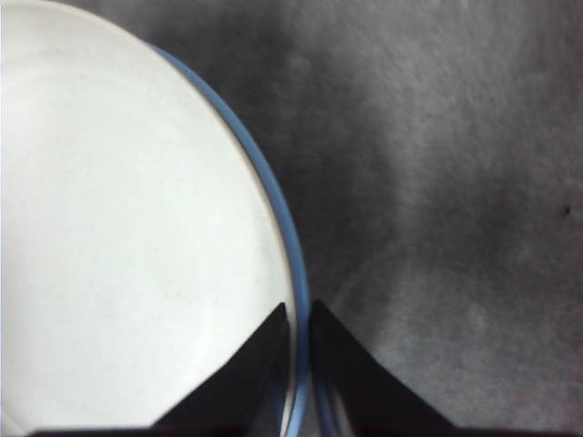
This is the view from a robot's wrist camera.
A string stretched from the surface at column 470, row 127 to the surface at column 437, row 317 would measure 70 mm.
The surface at column 269, row 298 lies at roughly 139 mm from the camera.
The Euclidean distance from the surface at column 230, row 67 to the surface at column 123, row 248 measures 94 mm.
Relative to the camera, the surface at column 131, row 347 sits at a depth of 163 mm.
Relative to the camera, the surface at column 366, row 53 sits at a depth of 168 mm.
Along the camera's viewing axis, the surface at column 470, row 127 is 150 mm out.
The camera depth at the surface at column 123, row 248 is 161 mm.
The surface at column 437, row 317 sits 148 mm from the camera.
